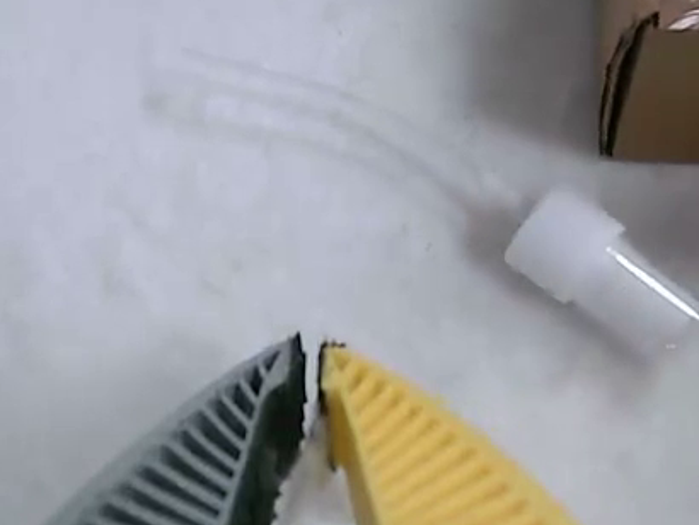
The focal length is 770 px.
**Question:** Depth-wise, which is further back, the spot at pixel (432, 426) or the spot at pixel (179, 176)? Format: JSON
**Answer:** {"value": "spot at pixel (179, 176)"}

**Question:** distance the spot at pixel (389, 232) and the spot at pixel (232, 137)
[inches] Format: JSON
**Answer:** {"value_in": 2.1}

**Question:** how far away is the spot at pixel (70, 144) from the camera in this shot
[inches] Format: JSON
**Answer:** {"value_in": 8.6}

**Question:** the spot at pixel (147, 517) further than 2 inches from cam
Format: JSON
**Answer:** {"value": true}

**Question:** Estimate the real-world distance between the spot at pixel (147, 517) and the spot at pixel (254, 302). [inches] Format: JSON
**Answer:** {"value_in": 4.0}

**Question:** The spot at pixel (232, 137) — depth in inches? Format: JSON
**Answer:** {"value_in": 8.3}

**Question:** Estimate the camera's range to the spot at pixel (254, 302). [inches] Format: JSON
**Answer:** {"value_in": 7.5}

